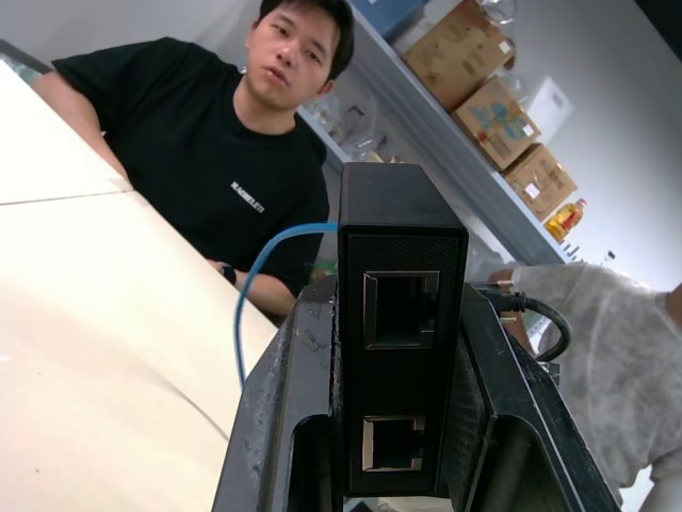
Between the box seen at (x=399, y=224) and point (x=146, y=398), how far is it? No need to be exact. 31cm or so.
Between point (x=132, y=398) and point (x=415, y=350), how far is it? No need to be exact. 30cm or so.
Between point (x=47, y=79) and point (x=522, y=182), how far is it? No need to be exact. 152cm or so.
